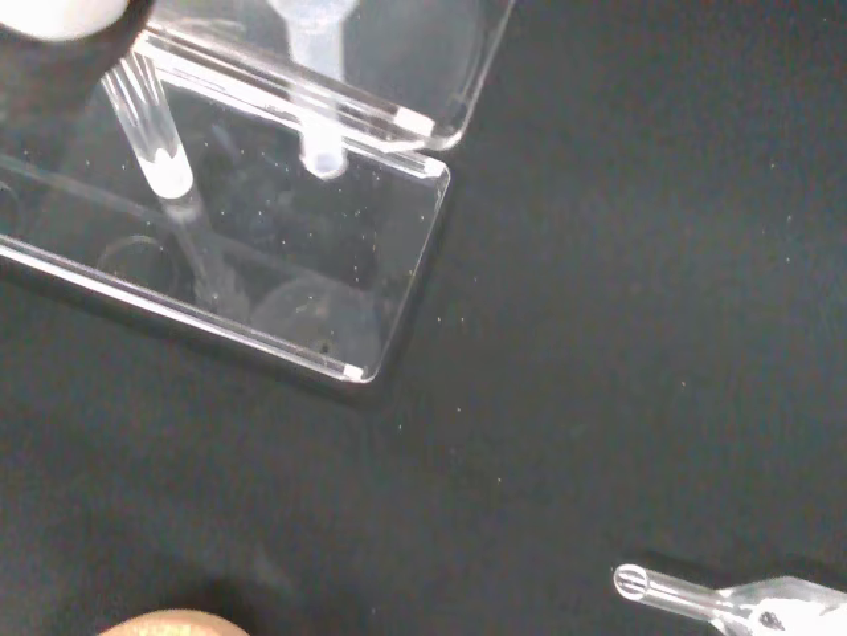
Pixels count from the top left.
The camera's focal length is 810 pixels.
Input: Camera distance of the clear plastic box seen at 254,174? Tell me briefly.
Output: 31.7 centimetres from the camera.
